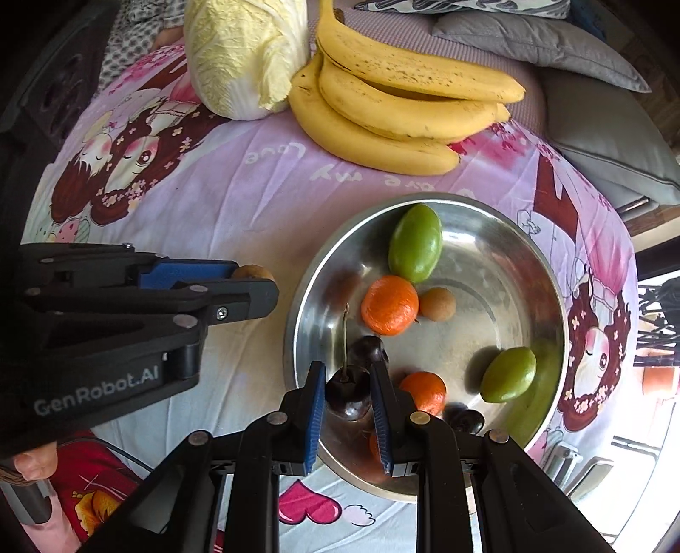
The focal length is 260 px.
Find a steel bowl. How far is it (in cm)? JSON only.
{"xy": [501, 281], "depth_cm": 20.4}
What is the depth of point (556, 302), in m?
0.17
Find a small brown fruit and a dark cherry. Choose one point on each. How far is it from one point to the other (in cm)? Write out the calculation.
Small brown fruit: at (437, 302), depth ≈ 18.0 cm
Dark cherry: at (468, 421), depth ≈ 16.8 cm
Offset across the image ≈ 9.5 cm
Depth offset = 18.0 - 16.8 = 1.2 cm
Straight-line distance = √(offset across the image² + depth offset²) = √(9.5² + 1.2²) = 9.6 cm
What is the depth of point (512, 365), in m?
0.17
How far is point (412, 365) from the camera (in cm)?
19.3
